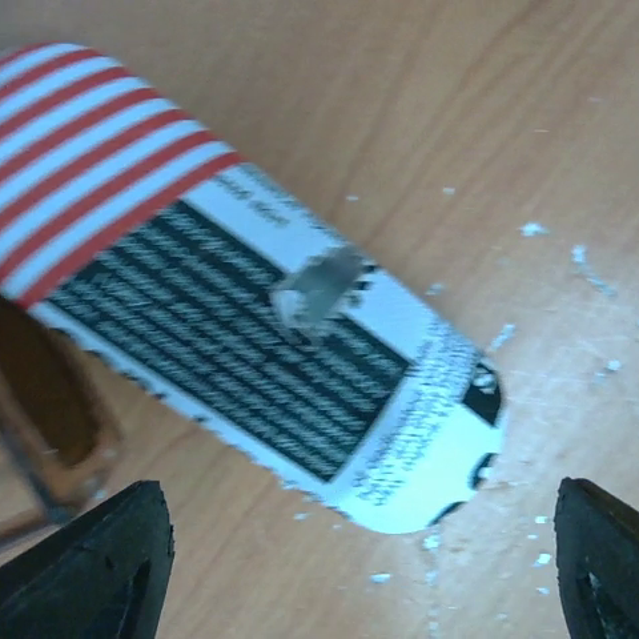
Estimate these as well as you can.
(1) Along the gripper's pointing direction, how far is the fingertip plane from the sunglasses at column 25, row 393? Tell me briefly.
Solution: Estimated 0.031 metres.
(2) To point directly at the flag-patterned case at column 237, row 293, which way does the arm need to shift in the wrist camera view, upward or downward? Answer in a sentence.
Solution: That's a move up.
(3) Could you work out how far sideways the hand has to go to line up with the flag-patterned case at column 237, row 293? Tell me briefly.
Solution: Best guess: 0.028 metres to the left.
(4) Tell me whether the jaws would still fall short of the flag-patterned case at column 237, row 293 once pushed 0.017 metres along their axis. Return a boolean.
Solution: true
(5) is it lined up with the sunglasses at column 25, row 393 within 0.04 metres or not
Return a boolean.
Solution: false
